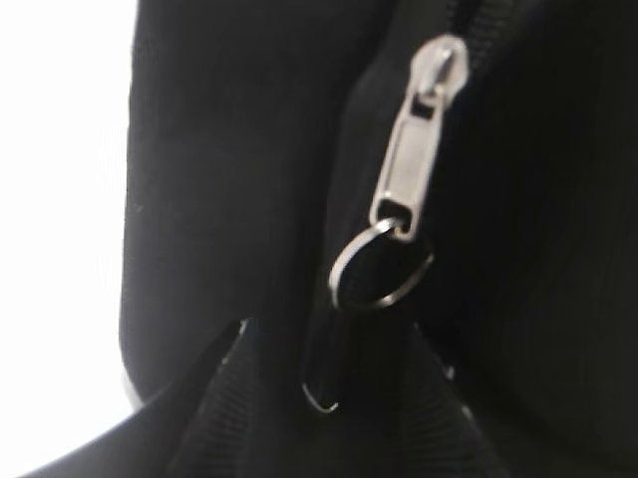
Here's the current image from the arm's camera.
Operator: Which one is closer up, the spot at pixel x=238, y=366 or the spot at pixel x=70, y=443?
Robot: the spot at pixel x=238, y=366
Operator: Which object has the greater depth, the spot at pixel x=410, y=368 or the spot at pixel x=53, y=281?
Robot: That's the spot at pixel x=53, y=281.
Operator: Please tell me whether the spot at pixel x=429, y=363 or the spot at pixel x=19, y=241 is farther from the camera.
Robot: The spot at pixel x=19, y=241, I'd say.
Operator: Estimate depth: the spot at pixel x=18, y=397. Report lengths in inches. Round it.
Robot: It's about 7 inches away.
